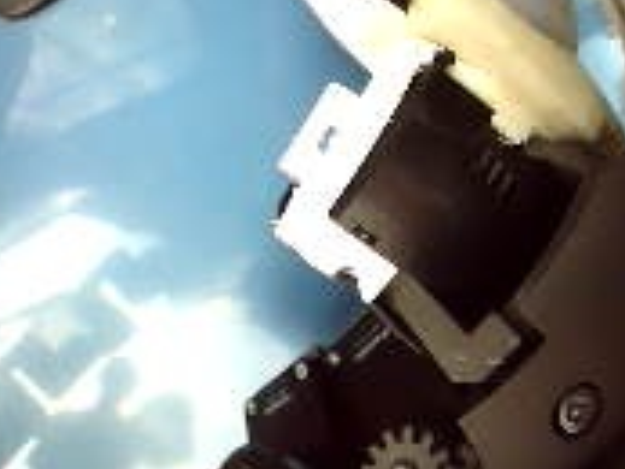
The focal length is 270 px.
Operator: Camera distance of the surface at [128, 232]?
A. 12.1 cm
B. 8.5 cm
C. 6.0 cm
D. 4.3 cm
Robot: B. 8.5 cm
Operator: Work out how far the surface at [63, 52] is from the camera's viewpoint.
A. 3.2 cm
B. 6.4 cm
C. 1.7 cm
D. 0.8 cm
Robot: B. 6.4 cm
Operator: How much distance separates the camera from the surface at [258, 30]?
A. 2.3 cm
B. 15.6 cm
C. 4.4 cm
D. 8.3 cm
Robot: D. 8.3 cm
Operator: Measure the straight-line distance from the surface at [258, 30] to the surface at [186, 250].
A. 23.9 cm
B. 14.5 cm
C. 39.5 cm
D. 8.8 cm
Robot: D. 8.8 cm
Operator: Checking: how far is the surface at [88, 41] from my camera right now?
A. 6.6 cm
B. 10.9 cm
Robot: A. 6.6 cm
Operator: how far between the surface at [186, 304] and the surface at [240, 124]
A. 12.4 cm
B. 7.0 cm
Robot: B. 7.0 cm
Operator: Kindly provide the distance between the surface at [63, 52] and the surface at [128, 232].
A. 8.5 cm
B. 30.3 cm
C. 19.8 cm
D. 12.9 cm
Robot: A. 8.5 cm
